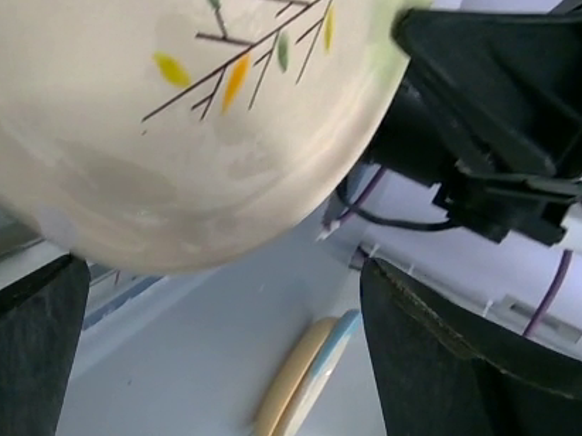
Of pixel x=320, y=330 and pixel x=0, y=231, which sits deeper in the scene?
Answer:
pixel x=320, y=330
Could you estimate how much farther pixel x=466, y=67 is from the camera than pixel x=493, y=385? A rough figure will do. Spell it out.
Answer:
fourteen centimetres
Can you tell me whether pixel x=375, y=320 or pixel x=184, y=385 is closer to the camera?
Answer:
pixel x=375, y=320
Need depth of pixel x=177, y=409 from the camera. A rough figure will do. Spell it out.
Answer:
thirty-five centimetres
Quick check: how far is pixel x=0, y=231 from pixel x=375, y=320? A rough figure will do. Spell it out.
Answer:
nine centimetres
